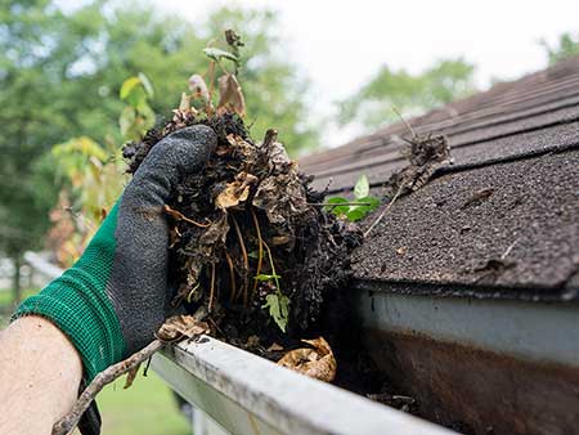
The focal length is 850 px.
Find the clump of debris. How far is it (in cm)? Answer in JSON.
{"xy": [265, 232], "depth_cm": 60.2}
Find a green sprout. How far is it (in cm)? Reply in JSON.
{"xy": [355, 205], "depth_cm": 66.4}
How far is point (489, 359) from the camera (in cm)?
48.0
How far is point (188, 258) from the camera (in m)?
0.598
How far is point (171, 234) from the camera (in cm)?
61.1
